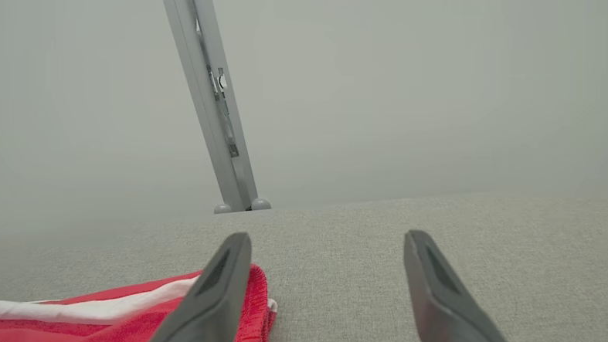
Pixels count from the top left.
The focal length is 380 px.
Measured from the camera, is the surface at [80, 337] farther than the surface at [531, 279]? No.
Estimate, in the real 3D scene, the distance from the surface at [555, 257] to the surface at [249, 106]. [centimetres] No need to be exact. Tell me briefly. 55cm
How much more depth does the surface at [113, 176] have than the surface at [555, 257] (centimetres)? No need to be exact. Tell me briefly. 48cm, approximately.
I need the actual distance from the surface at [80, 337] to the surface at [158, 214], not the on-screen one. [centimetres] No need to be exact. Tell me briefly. Estimated: 59cm.
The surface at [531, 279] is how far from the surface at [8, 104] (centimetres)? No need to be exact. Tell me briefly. I get 90cm.
